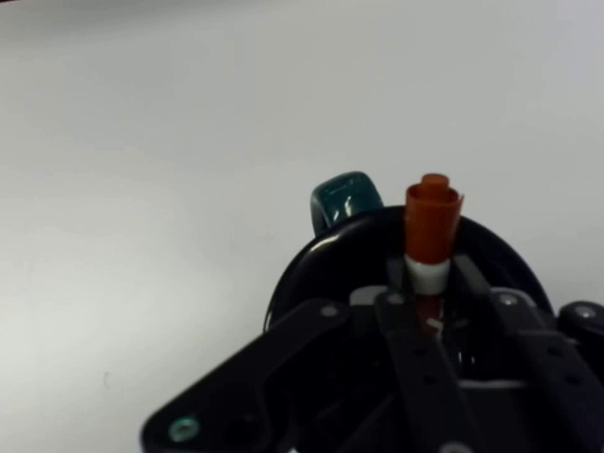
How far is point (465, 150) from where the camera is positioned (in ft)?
0.930

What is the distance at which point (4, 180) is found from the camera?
285mm

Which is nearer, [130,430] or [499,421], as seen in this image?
[499,421]

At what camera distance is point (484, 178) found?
0.906 feet

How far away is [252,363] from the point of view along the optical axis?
0.330 feet

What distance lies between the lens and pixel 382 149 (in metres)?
0.285

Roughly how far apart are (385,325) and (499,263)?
0.076 meters

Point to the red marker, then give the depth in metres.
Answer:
(431, 227), 0.137 metres

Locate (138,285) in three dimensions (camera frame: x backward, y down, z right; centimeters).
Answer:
(-26.1, 3.3, -8.9)

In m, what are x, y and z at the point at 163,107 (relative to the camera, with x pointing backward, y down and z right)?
(-0.300, -0.075, -0.087)

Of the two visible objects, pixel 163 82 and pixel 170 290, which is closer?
pixel 170 290

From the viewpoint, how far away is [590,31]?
31.3 centimetres

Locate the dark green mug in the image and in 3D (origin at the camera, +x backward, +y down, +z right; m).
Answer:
[329, 263], at (-0.167, 0.014, 0.010)

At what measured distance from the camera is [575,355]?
9.2 centimetres

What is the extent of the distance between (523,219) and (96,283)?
24.6cm

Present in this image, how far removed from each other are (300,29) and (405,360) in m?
0.280

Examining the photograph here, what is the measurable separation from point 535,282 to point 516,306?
5.3cm

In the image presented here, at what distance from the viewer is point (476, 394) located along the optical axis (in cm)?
9.0

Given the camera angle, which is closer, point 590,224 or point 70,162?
point 590,224
